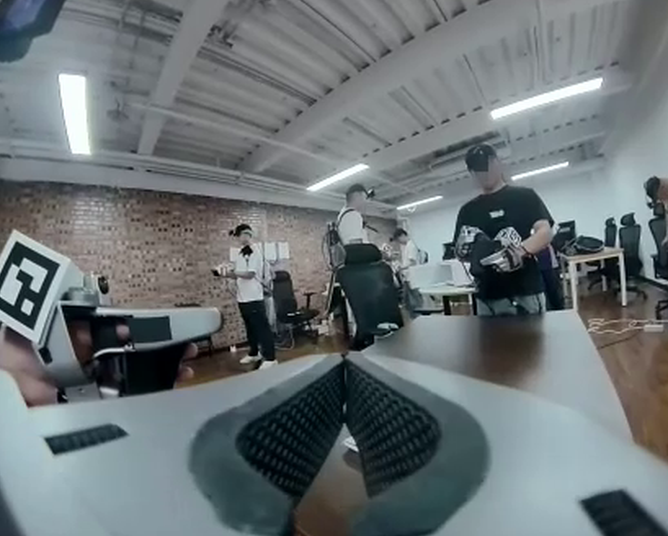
the point at (288, 167)-the point at (497, 28) closer to camera ... point at (497, 28)
the point at (433, 290) depth estimate (m) ... 2.33
the point at (412, 226) distance from lens (m) ... 6.16
distance from the point at (497, 28) to the point at (551, 108) (m) ... 2.44
depth reading for the point at (551, 108) (m) ... 2.42
the point at (263, 326) camera distance (m) ... 2.99
true distance the point at (263, 326) to the point at (463, 97) (m) ... 3.83
camera depth of the point at (463, 97) (m) ... 2.43
